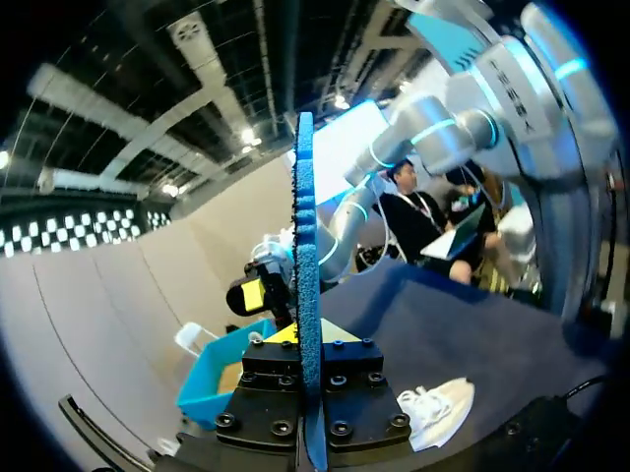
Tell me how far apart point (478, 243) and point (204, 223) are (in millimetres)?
2897

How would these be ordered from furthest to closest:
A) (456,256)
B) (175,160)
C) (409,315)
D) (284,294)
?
1. (175,160)
2. (456,256)
3. (409,315)
4. (284,294)

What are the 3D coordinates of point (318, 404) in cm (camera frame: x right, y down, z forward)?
(0.2, 6.6, 6.5)

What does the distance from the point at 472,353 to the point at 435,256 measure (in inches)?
34.98

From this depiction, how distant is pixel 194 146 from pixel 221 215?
424.2 cm

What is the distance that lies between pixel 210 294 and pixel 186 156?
4.905m

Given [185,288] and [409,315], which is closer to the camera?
[409,315]

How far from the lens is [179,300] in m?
2.097

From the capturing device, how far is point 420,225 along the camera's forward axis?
1.400 meters

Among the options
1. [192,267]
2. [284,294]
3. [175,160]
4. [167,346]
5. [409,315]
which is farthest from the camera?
[175,160]

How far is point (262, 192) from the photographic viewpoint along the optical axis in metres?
2.386

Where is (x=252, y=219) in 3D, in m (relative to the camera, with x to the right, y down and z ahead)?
(-0.731, -0.259, 2.449)

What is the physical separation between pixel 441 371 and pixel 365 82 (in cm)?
764.5

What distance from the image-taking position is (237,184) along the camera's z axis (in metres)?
2.379

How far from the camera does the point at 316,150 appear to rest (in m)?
1.914

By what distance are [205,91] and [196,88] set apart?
244 mm

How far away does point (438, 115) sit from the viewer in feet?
1.028

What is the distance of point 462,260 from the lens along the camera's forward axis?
1032 millimetres

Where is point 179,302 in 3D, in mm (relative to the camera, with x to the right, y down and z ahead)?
(-1627, 750, 2092)

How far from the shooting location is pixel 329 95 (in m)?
5.674

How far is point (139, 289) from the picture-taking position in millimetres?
1598

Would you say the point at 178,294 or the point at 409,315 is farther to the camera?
the point at 178,294

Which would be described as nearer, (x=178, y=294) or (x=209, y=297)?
(x=178, y=294)
